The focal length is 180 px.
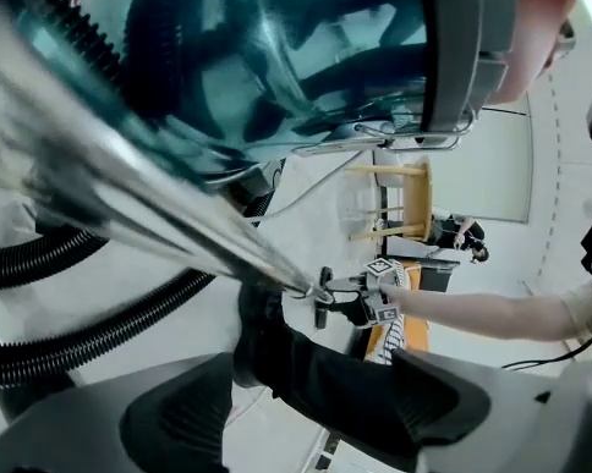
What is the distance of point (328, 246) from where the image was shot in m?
0.81

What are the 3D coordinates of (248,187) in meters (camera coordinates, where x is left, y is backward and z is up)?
(0.078, -0.306, 0.082)

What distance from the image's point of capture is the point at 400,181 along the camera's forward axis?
2119 millimetres

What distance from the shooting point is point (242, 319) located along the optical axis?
359mm

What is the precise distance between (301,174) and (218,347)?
0.54 metres

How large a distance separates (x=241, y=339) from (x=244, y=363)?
0.171ft

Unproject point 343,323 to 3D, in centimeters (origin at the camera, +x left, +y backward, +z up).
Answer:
(-28.9, -103.4, -53.3)

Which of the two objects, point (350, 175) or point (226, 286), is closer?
point (226, 286)

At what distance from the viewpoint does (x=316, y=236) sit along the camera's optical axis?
2.290ft

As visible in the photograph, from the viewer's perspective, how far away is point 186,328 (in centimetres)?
26.2

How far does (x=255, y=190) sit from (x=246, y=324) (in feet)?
0.88

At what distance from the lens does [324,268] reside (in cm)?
74.6

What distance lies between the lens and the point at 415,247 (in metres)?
2.73

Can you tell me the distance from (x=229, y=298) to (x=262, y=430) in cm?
45.1

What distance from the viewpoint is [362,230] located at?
144.8cm

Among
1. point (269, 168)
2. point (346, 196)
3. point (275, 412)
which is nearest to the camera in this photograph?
point (269, 168)

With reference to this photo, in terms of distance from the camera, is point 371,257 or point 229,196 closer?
point 229,196

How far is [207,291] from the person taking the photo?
30.5 cm

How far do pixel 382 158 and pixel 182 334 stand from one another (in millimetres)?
2372

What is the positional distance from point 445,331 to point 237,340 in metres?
2.36

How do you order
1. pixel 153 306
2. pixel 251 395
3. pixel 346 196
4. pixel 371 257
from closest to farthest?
pixel 153 306
pixel 251 395
pixel 346 196
pixel 371 257

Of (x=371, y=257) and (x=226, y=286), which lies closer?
(x=226, y=286)

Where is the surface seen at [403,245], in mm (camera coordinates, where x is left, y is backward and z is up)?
(-1799, -2839, -104)
